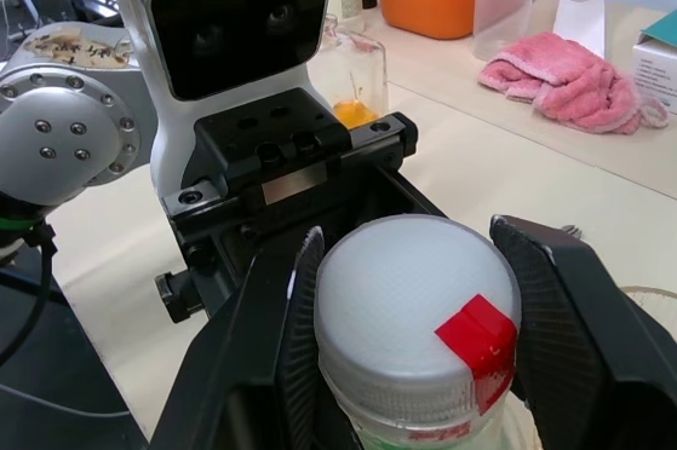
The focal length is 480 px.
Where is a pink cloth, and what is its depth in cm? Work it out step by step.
Position in the image: (546, 71)
Edge pixels: (504, 51), (658, 128)
Span in the image = sqrt((658 - 504)**2 + (128 - 51)**2) = 172 px
Real span ~ 17.6 cm
Distance = focal length * real span / span in the image = 480 * 17.6 / 172 = 49.1 cm
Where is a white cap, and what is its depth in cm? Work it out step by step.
Position in the image: (403, 275)
Edge pixels: (417, 215), (417, 427)
Span in the image = 427 - 215 = 212 px
Real span ~ 3.8 cm
Distance = focal length * real span / span in the image = 480 * 3.8 / 212 = 8.6 cm
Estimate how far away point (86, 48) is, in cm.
18.8
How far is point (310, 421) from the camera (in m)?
0.071
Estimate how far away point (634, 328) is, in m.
0.061
